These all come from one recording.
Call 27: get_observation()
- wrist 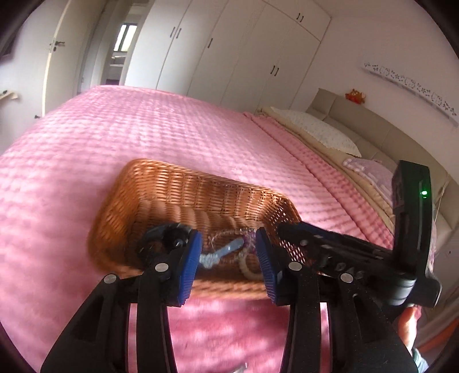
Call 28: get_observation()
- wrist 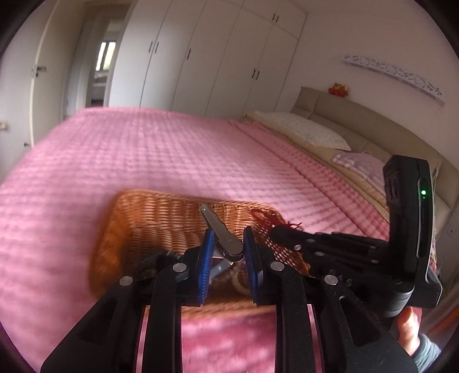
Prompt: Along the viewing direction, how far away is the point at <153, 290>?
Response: 0.061 metres

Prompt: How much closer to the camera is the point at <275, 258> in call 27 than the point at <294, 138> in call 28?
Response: 0.997 metres

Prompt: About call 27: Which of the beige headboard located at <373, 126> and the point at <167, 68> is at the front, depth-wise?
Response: the beige headboard located at <373, 126>

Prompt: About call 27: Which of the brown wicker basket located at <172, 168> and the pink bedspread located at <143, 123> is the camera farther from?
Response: the pink bedspread

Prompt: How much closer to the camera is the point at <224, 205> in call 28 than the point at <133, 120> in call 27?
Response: 0.181 metres

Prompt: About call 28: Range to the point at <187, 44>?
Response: 1.340 metres

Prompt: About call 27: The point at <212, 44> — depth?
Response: 1.385 metres

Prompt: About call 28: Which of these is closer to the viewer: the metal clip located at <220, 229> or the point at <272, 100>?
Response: the metal clip located at <220, 229>

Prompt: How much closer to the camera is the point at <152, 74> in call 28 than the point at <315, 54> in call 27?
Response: 0.295 metres

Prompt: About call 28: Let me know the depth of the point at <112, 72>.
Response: 1.208 metres

